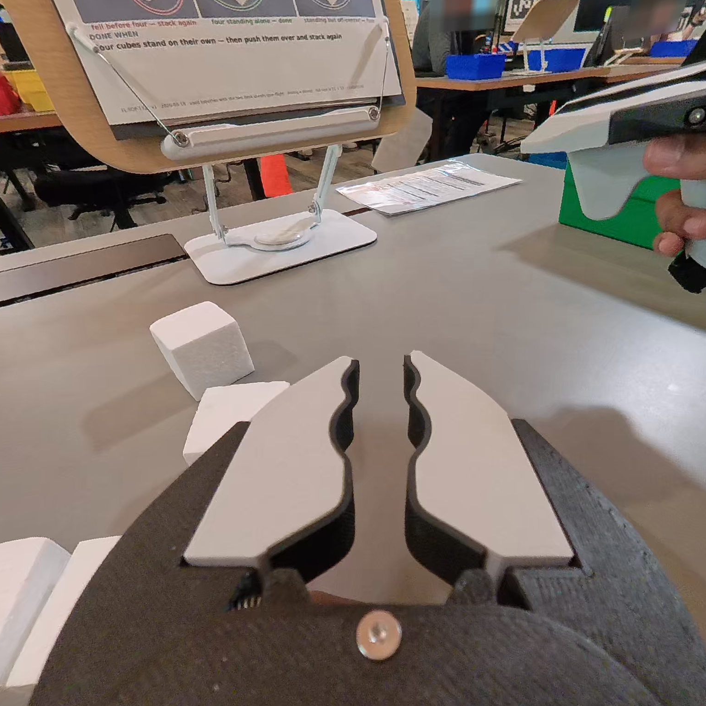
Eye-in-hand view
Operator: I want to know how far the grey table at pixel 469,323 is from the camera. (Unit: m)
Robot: Estimated at 0.337 metres.
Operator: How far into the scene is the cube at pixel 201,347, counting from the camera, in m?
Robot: Approximately 0.272 metres.
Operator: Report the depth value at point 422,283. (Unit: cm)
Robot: I'd estimate 40.5 centimetres.
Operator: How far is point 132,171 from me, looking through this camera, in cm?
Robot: Looks like 35.0 centimetres.
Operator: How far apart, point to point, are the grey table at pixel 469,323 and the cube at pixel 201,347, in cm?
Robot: Around 22.5 centimetres, point to point.
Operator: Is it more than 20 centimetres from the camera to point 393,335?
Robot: Yep.
